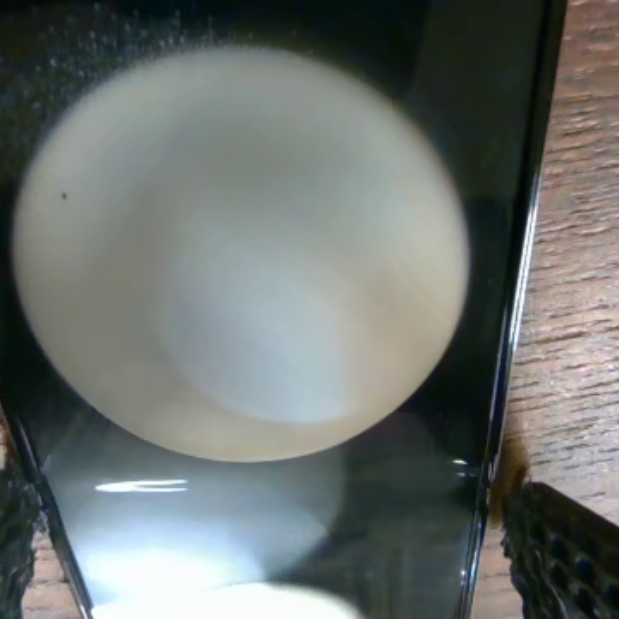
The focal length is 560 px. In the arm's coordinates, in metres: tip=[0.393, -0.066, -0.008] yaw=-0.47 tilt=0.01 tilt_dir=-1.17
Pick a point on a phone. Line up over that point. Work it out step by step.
Phone: at (348, 523)
Going straight down, the gripper lands at: (277, 507)
Offset right in the picture ≈ 0.012 m
Offset up in the picture ≈ -0.003 m
Picture right, in the arm's axes = (cos(yaw), sin(yaw)) = (cos(-0.47), sin(-0.47)) = (0.892, -0.453)
Picture up, in the arm's axes = (-sin(yaw), cos(yaw)) = (0.453, 0.892)
Move = offset right × picture right + offset up × picture up = 0.012 × (0.892, -0.453) + (-0.003) × (0.453, 0.892) = (0.009, -0.008) m
Target = tip + move = (0.393, -0.066) + (0.009, -0.008) = (0.402, -0.074) m
Distance to move = √(0.009² + (-0.008)²) = 0.012 m
Already lined up (within 0.02 m)? 0.012 < 0.02, so yes
